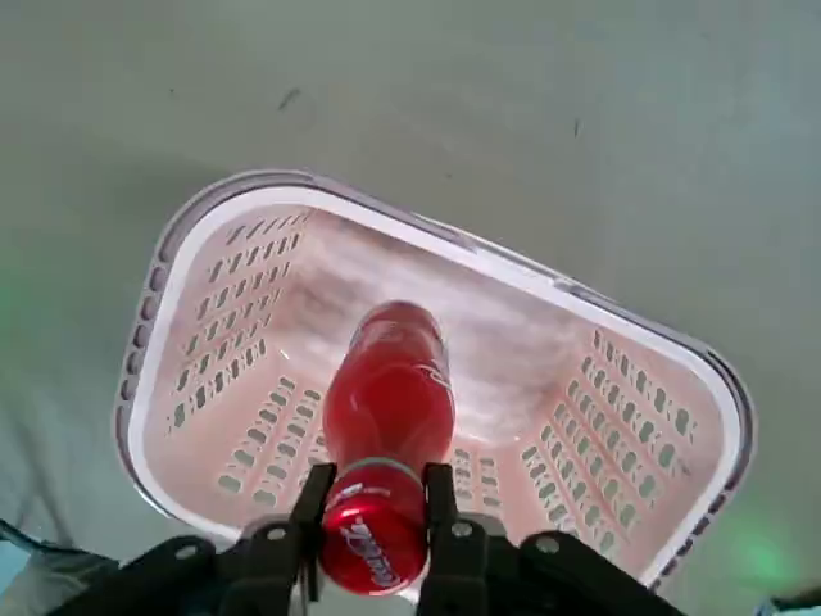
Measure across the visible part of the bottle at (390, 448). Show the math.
True span ≈ 4.2 cm
Endpoints: (325, 447), (447, 449)
Span in the image = √((447 - 325)² + (449 - 447)²) = 122 px
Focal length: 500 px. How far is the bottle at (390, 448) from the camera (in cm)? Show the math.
Distance = focal length · true span / span in the image = 500 · 4.2 / 122 = 17.2 cm
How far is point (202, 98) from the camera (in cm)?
35.4
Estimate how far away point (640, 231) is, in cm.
37.3
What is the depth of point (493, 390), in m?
0.401
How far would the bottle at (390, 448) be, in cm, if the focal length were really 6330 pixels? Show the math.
Distance = focal length · true span / span in the image = 6330 · 4.2 / 122 = 217.9 cm
